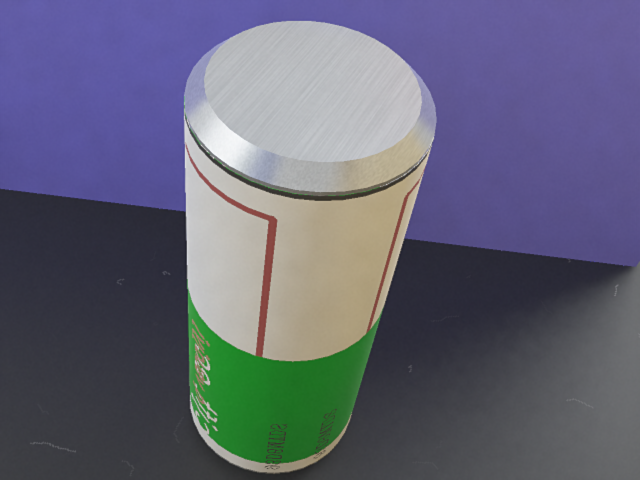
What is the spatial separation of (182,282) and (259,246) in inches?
5.32

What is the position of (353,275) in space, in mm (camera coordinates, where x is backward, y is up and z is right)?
(-175, -8, 7)

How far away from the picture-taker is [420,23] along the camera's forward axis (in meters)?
0.245

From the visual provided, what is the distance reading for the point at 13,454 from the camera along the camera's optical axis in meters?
0.245

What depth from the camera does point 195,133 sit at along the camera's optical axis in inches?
6.21

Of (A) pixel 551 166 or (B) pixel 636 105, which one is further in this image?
(A) pixel 551 166

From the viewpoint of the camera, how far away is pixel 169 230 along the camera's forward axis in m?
0.309

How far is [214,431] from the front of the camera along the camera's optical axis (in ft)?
0.782

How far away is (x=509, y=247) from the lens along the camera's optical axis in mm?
321

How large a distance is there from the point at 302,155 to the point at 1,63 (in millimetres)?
160

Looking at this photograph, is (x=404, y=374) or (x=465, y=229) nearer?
(x=404, y=374)

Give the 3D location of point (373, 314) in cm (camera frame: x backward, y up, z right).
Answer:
(-19.9, -1.9, 1.3)

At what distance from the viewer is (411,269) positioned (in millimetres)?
310

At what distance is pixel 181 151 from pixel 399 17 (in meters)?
0.096

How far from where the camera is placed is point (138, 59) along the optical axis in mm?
262

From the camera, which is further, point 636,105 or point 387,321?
point 387,321

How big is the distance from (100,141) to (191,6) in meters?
0.071

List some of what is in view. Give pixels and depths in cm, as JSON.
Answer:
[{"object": "can", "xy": [293, 230], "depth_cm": 15.9}]
